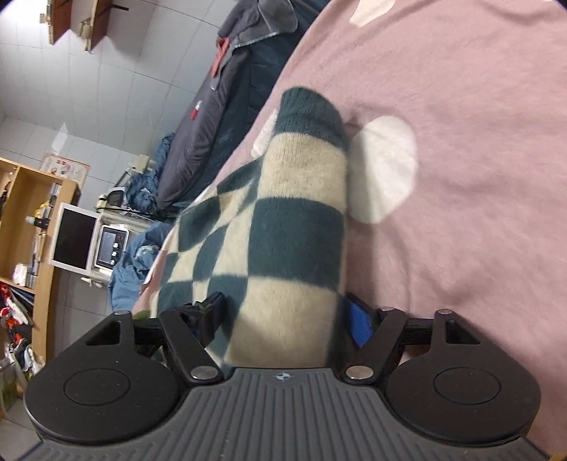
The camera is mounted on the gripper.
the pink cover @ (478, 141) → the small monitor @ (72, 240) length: 1.578 m
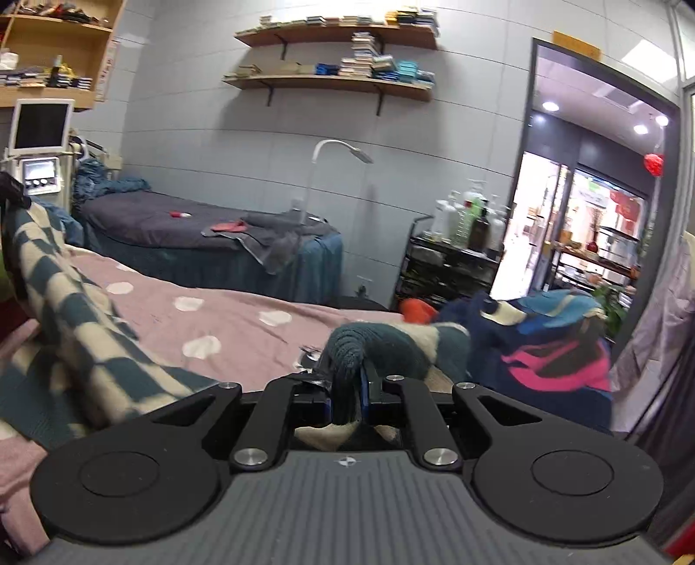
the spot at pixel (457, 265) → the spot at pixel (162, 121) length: 2.276 m
